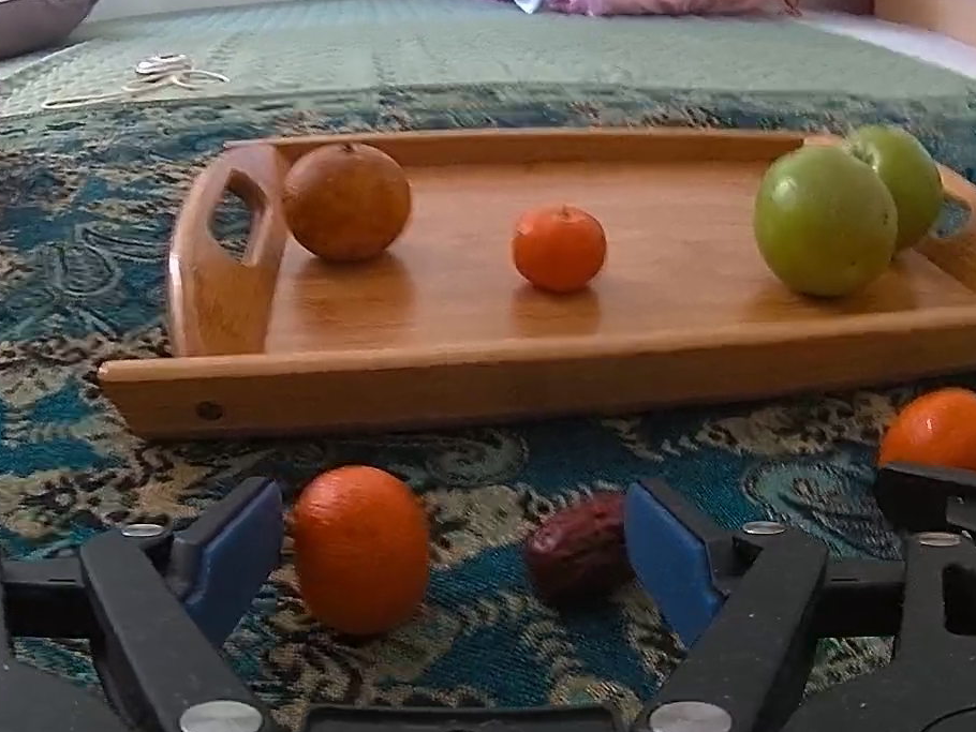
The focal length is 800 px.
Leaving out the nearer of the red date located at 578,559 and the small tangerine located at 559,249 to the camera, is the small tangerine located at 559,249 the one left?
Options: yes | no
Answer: yes
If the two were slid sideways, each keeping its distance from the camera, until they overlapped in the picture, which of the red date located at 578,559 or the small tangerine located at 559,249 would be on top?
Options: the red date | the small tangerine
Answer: the red date
